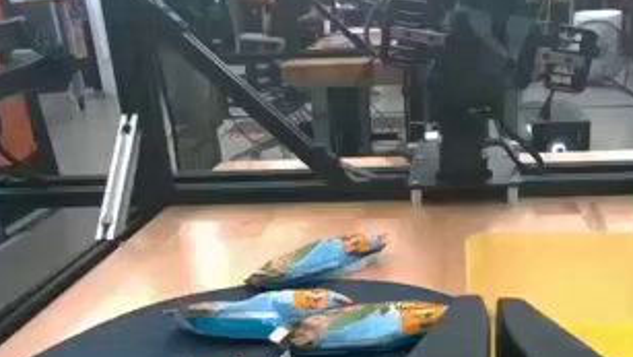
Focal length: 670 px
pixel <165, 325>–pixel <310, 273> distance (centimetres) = 12.0
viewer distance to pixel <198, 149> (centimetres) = 90.0
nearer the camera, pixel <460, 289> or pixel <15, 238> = pixel <460, 289>
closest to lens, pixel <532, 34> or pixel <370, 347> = pixel <370, 347>
